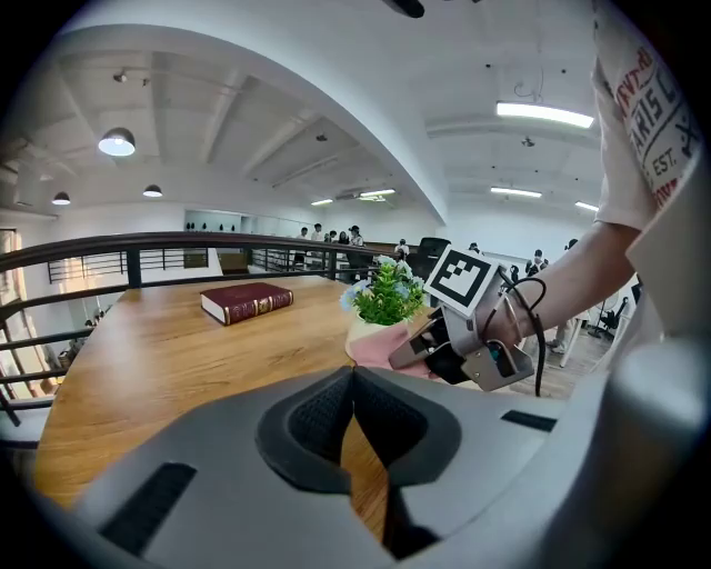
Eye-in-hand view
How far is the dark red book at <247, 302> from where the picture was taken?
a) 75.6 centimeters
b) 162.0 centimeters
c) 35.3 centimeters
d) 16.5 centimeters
c)
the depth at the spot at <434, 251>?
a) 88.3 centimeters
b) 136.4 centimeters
b)
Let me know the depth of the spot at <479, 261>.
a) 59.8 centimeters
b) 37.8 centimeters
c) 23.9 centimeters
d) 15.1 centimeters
d)
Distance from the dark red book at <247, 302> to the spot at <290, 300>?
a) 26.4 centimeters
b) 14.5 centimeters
b)
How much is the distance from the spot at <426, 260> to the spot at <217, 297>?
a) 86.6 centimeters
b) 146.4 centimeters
b)
